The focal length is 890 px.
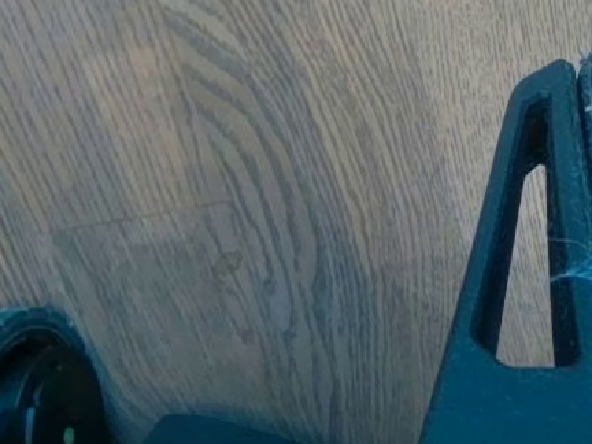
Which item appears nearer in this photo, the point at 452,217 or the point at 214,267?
the point at 452,217

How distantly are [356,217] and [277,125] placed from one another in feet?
0.232

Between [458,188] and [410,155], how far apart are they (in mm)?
34

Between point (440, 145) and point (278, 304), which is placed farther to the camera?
point (278, 304)

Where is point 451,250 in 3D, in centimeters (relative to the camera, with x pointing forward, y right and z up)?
(51.8, 9.2, -1.7)

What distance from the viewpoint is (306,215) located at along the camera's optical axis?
20.82 inches

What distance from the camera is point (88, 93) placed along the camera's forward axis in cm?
52.0

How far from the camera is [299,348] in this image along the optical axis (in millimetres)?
579

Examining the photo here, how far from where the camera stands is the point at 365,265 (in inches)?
21.12

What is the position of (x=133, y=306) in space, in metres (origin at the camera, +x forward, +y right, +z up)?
(0.589, -0.094, -0.050)

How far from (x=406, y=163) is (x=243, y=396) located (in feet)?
0.672

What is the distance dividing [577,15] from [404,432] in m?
0.301

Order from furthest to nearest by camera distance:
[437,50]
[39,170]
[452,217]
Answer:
[39,170], [452,217], [437,50]

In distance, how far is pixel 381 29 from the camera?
46.0cm

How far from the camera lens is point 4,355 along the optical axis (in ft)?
1.791

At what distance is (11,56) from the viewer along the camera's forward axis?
20.40 inches

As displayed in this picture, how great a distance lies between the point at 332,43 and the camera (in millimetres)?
470

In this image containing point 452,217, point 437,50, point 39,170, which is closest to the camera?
point 437,50

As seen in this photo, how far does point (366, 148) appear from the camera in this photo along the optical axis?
19.56 inches

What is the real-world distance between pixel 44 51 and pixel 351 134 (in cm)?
17.0

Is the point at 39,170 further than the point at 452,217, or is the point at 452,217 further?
the point at 39,170

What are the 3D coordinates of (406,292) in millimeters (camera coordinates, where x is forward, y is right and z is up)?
(540, 68, -43)

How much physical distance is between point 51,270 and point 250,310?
12.1cm
